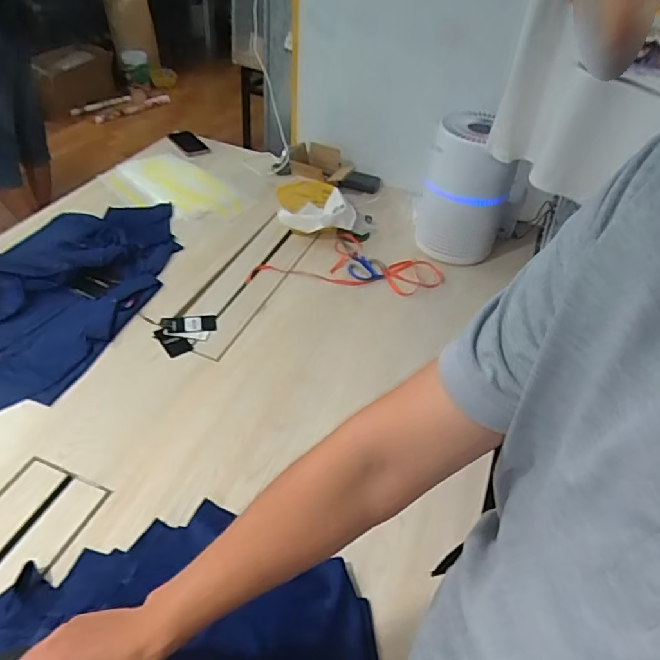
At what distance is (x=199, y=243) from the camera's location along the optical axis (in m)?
1.27

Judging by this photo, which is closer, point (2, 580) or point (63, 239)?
point (2, 580)

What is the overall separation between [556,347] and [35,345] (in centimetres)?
95.8

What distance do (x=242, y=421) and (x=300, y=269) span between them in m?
0.45

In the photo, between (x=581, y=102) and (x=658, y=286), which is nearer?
(x=658, y=286)

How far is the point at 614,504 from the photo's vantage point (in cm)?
25.9

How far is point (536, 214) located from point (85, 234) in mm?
1119

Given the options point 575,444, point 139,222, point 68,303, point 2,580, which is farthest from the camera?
point 139,222

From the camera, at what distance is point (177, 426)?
0.87 m

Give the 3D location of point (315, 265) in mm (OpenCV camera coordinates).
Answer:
(-34, -151, 1225)

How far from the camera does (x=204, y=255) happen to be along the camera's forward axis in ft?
4.02

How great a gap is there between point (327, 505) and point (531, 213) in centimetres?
115.4

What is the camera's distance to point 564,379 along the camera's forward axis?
31.7cm

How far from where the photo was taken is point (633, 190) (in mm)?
278

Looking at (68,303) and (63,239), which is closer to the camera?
(68,303)

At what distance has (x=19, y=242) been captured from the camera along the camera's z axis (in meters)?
1.19

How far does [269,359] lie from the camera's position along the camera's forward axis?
3.274ft

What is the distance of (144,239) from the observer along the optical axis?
1.24m

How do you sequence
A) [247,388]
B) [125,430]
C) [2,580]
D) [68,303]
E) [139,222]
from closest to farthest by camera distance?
1. [2,580]
2. [125,430]
3. [247,388]
4. [68,303]
5. [139,222]

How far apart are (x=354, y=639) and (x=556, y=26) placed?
966mm

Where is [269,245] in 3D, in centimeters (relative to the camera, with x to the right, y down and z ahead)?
(-14.9, -20.8, 127.2)

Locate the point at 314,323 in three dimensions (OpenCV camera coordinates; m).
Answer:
(-0.033, -0.014, 1.085)

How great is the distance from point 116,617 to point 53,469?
423 mm
